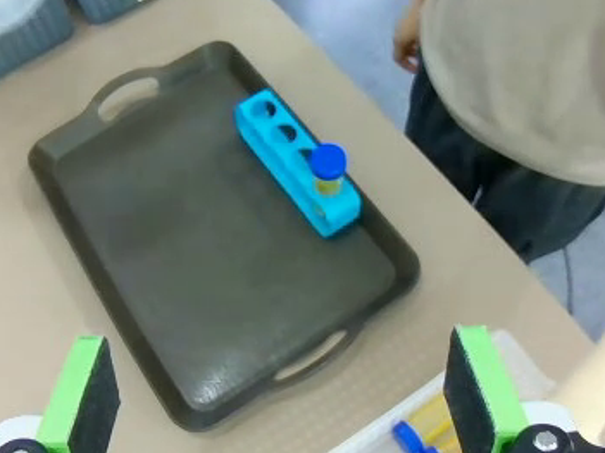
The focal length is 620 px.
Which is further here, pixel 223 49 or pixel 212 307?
pixel 223 49

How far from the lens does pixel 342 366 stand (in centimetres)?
60.6

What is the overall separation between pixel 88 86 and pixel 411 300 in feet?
1.567

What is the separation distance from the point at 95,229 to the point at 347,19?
1536 millimetres

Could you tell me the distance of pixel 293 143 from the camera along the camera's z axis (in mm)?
639

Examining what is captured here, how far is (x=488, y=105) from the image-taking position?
2.258ft

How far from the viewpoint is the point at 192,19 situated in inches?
31.55

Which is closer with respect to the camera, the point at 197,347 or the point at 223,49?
the point at 197,347

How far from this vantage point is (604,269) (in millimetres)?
1562

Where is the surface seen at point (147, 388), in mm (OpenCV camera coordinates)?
(-153, 164, 600)

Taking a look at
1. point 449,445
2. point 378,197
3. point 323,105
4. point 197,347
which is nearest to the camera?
point 449,445

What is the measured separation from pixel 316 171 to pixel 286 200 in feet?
0.392

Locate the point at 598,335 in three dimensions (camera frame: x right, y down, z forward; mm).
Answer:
(767, 292, 1492)

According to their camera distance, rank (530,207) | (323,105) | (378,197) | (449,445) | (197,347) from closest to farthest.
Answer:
(449,445) → (197,347) → (378,197) → (323,105) → (530,207)

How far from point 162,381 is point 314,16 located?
1651mm

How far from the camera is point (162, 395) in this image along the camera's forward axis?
56.9 centimetres

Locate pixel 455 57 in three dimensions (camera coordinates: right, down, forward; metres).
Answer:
(0.180, -0.193, 0.696)

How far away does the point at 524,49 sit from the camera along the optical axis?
0.588 metres

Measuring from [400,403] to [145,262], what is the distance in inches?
11.85

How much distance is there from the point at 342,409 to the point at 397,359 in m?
0.073

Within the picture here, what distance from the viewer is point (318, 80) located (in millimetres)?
750

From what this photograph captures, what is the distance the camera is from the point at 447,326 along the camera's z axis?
2.032 feet

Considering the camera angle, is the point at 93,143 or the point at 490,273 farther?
the point at 93,143
